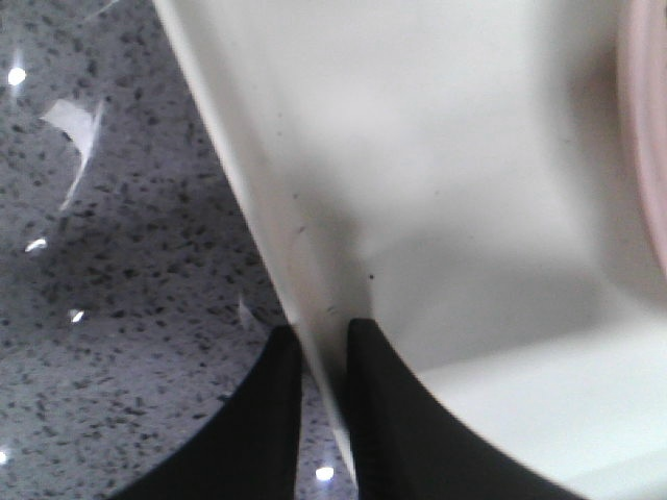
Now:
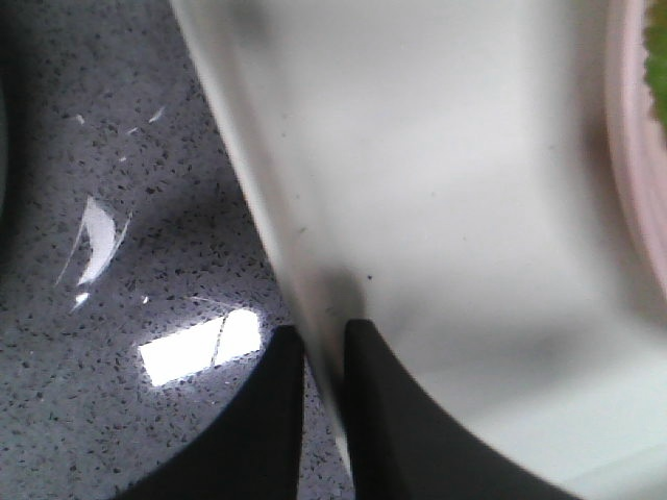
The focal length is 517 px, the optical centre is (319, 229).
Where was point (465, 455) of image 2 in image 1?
on the gripper
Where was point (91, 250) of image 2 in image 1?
out of view
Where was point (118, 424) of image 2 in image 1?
[54, 490]
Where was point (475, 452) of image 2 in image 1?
on the gripper
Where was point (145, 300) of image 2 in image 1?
[76, 319]
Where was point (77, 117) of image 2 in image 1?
out of view
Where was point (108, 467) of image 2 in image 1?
out of view
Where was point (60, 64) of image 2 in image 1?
out of view
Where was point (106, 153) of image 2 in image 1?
out of view
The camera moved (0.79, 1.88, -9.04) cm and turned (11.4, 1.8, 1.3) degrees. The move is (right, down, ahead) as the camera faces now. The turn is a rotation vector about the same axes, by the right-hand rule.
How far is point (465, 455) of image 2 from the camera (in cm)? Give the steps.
In image 1: it moves with the camera, so can't triangulate
Depth by eye ~ 6.8 cm
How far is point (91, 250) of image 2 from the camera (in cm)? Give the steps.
In image 1: out of view, so can't triangulate
Depth by eye ~ 20.5 cm
